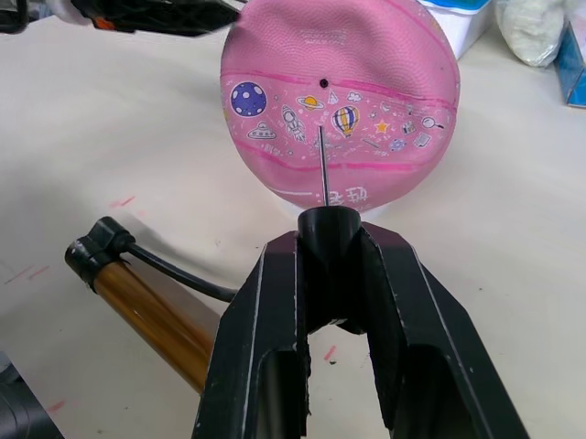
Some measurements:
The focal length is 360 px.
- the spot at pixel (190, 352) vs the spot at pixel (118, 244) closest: the spot at pixel (190, 352)
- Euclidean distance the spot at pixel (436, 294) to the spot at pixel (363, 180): 0.168 m
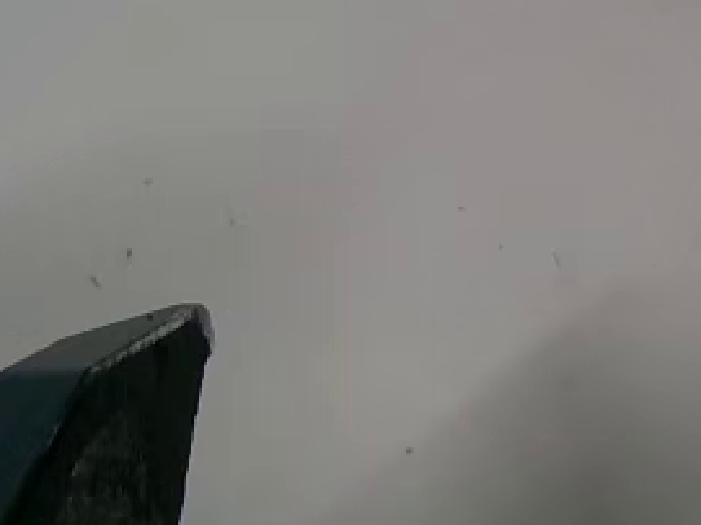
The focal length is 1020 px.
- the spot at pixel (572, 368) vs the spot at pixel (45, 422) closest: the spot at pixel (45, 422)
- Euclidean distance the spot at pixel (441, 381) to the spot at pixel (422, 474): 0.015 m
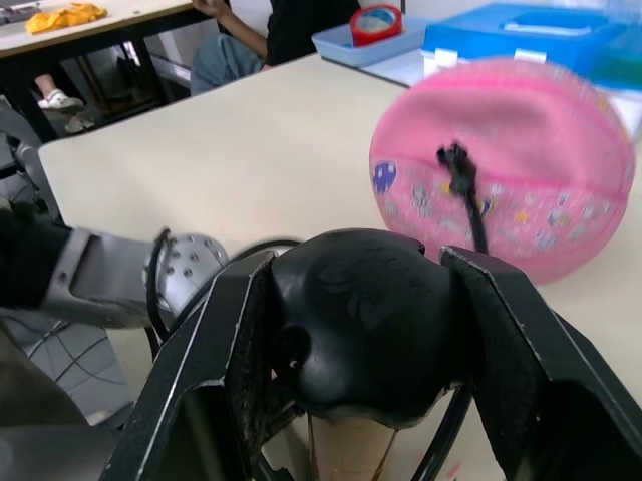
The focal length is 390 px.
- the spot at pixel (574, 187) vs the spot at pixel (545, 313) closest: the spot at pixel (545, 313)
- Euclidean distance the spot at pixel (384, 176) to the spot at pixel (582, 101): 0.126 m
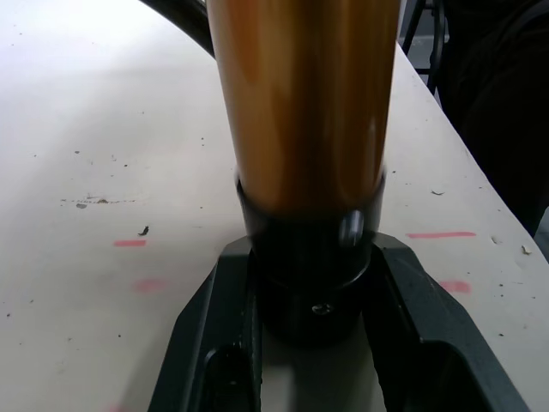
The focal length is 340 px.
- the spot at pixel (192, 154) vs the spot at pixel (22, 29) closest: the spot at pixel (192, 154)
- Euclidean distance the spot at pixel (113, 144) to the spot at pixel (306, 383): 0.131 m
